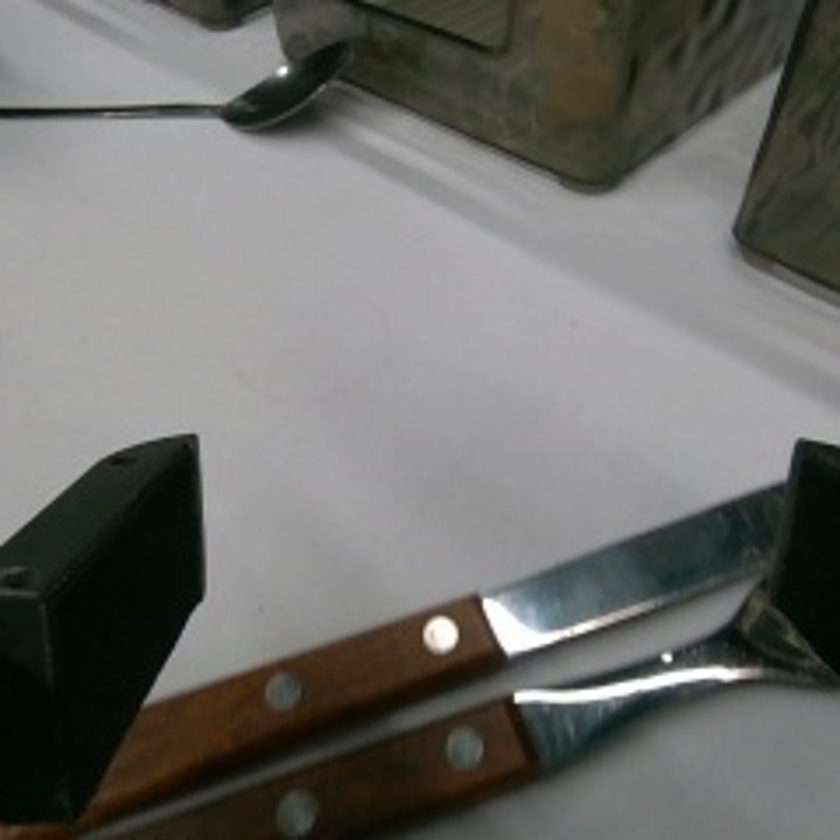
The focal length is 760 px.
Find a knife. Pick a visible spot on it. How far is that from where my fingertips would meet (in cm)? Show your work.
Where the fingertips would meet: at (472, 464), depth ≈ 11.2 cm
Knife: at (323, 691), depth ≈ 12.3 cm
Forward = object depth - fingertip depth = 12.3 - 11.2 = 1.1 cm
Right of the fingertips ≈ -2.3 cm
Down from the fingertips ≈ 3.7 cm
Total distance = sqrt(forward^2 + right^2 + down^2) = sqrt(1.1^2 + (-2.3)^2 + 3.7^2) = 4.5 cm
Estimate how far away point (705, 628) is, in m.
0.13
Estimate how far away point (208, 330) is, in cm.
19.3
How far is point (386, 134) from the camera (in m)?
0.25
